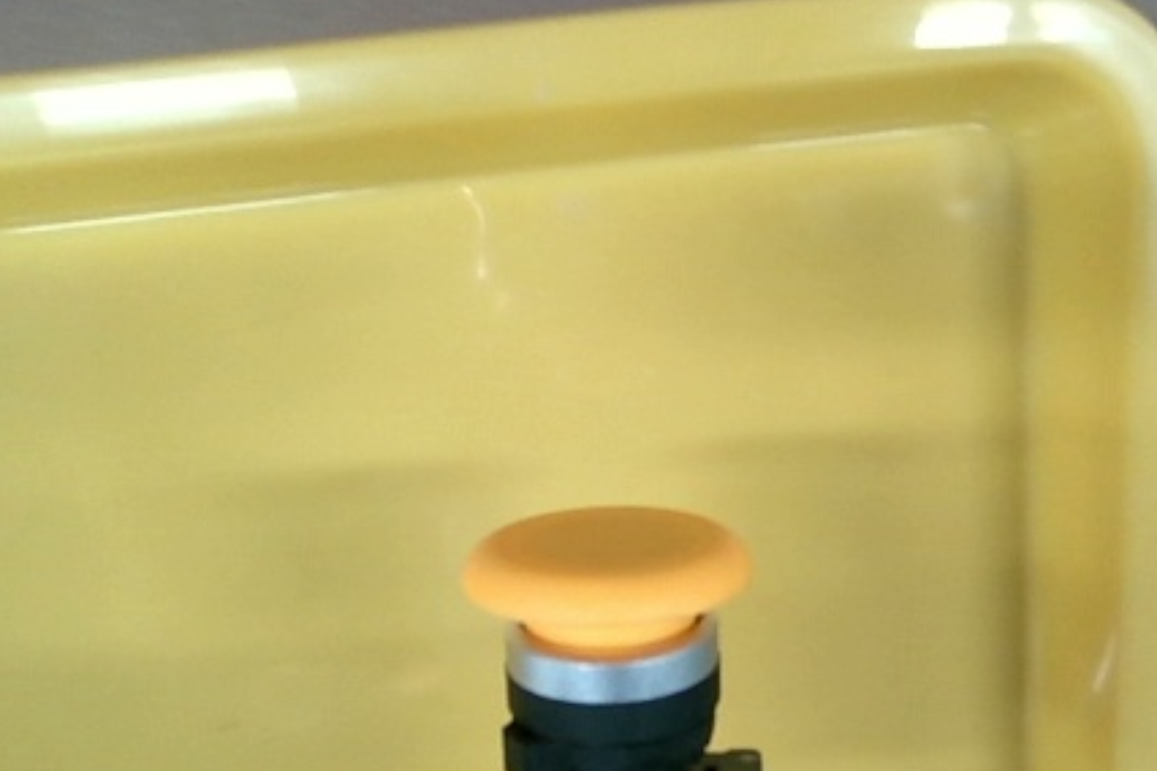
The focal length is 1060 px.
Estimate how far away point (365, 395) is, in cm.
22.0
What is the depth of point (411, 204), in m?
0.210
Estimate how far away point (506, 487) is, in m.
0.229
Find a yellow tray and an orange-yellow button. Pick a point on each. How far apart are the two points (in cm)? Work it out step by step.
Yellow tray: at (202, 348), depth ≈ 21.4 cm
Orange-yellow button: at (598, 579), depth ≈ 13.3 cm
Gap across the image ≈ 9.7 cm
Depth gap = 21.4 − 13.3 = 8.1 cm
Total distance = √(gap across the image² + depth gap²) = √(9.7² + 8.1²) = 12.6 cm
